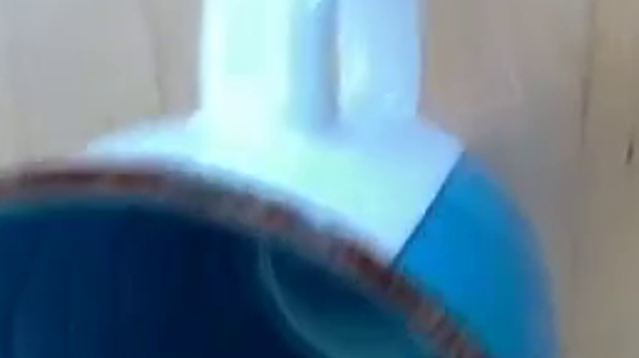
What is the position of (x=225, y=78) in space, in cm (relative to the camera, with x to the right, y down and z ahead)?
(-1.0, -1.1, 9.3)

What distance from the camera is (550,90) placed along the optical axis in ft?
0.53

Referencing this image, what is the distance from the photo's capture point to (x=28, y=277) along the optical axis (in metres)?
0.11

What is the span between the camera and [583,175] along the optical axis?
16.3 centimetres

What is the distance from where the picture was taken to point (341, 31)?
3.80 inches

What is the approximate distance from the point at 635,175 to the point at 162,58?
0.10 meters

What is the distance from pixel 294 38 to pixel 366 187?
0.060ft

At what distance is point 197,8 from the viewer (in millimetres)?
180

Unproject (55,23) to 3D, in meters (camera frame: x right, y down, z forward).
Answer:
(-0.054, -0.032, 0.191)

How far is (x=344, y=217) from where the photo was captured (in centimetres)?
7.7

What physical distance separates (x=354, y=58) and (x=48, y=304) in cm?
5.3

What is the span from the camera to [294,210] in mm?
75

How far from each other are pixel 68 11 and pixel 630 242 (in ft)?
0.42

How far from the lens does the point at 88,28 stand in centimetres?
18.8

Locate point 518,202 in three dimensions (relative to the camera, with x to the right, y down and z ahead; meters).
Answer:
(0.042, 0.005, 0.167)

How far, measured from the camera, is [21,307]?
111mm
